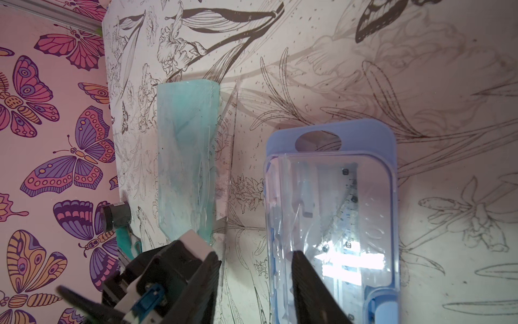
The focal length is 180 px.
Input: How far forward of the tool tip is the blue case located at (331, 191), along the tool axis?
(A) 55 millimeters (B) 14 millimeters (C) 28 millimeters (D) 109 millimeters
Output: A
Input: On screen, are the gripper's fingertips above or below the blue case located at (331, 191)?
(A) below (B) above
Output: A
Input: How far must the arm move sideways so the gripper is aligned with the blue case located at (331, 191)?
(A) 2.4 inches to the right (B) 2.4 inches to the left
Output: A
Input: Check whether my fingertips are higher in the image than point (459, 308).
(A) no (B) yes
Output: B
